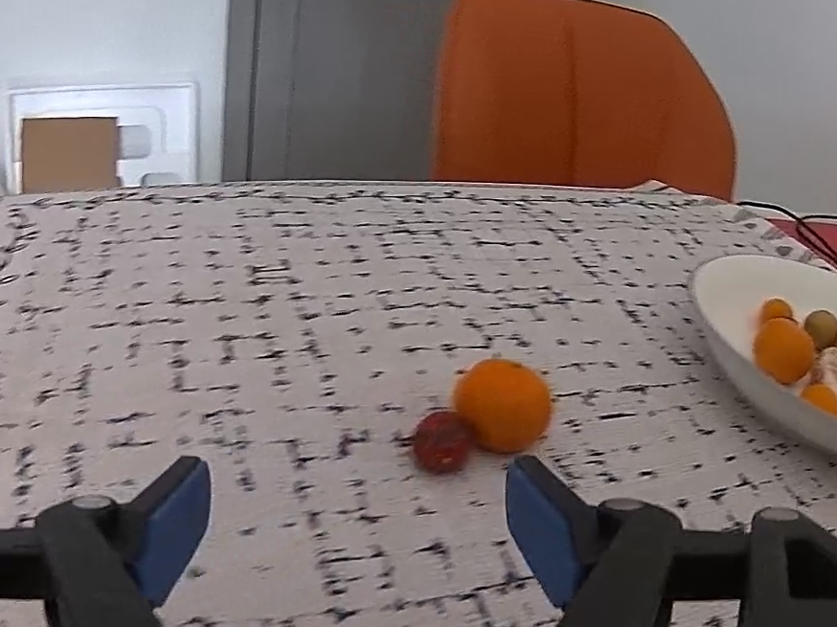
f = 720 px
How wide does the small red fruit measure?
26 millimeters.

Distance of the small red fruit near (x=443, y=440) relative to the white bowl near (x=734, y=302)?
244 millimeters.

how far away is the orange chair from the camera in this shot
891 millimeters.

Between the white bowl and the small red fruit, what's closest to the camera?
The small red fruit.

